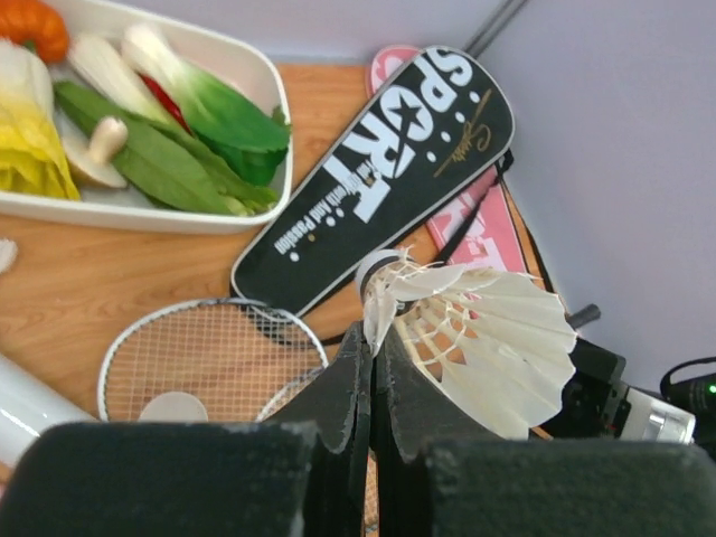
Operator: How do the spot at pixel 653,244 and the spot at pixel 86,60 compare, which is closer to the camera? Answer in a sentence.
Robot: That's the spot at pixel 86,60.
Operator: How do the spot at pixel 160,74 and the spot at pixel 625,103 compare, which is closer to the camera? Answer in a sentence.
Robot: That's the spot at pixel 160,74.
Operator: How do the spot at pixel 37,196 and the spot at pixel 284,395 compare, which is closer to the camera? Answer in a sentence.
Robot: That's the spot at pixel 37,196.
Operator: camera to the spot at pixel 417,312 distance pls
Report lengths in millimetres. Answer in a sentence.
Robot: It's roughly 150 millimeters from the lens.
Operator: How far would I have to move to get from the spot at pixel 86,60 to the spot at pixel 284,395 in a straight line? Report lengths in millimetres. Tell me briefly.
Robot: Looks like 453 millimeters.
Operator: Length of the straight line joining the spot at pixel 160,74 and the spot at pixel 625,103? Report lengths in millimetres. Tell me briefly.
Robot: Just about 694 millimeters.
